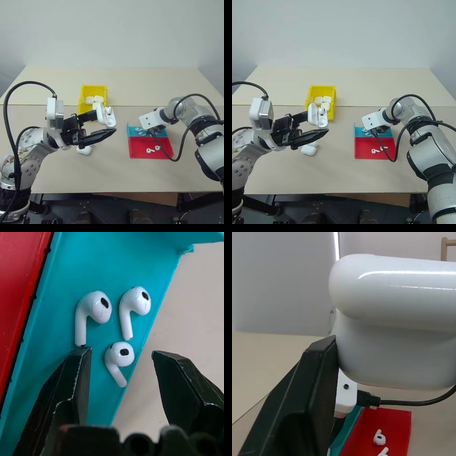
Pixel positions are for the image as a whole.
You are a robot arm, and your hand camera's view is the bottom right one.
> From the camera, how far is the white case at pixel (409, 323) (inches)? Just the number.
2.9
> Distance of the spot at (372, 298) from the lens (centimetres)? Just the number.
7.2
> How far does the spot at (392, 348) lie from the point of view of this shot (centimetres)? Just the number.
8.6
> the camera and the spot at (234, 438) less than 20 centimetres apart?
no
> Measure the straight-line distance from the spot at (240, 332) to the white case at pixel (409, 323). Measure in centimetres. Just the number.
91.3
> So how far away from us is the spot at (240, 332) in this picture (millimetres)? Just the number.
905
